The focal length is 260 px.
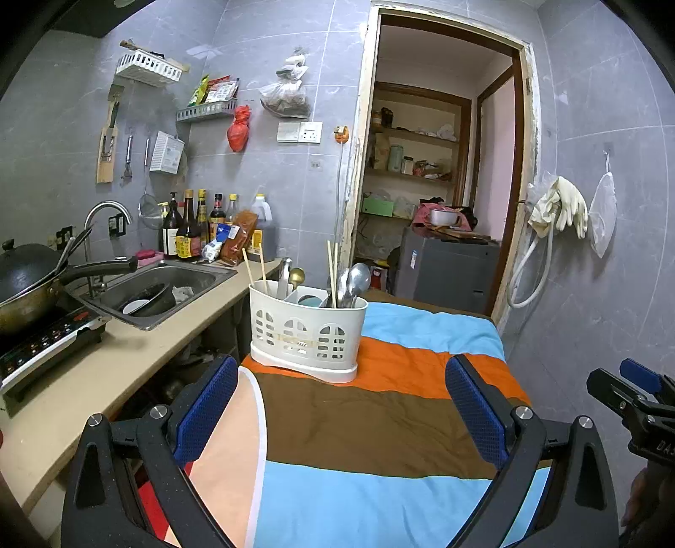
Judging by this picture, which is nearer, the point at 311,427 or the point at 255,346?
the point at 311,427

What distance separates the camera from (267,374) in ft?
1.26

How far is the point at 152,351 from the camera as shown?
0.37 metres

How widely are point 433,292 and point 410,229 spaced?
460 mm

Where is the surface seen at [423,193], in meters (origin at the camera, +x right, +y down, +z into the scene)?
(0.742, -0.795, 2.091)

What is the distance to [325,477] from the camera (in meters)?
0.23

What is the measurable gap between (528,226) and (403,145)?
1.53m

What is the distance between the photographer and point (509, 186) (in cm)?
119.9

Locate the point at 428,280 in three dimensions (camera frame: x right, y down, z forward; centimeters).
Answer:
(47.9, -1.9, 133.5)

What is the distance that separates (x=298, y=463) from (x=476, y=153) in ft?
7.37

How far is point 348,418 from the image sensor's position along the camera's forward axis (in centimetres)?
31.7

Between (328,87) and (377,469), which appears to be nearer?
(377,469)

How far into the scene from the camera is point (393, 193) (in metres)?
2.13

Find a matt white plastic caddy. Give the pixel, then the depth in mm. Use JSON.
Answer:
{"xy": [306, 333], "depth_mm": 368}

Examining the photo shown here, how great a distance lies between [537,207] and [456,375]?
3.141ft

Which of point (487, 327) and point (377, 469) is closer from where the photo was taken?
point (377, 469)

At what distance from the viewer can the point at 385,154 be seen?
1.99m

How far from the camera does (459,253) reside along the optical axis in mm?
1280
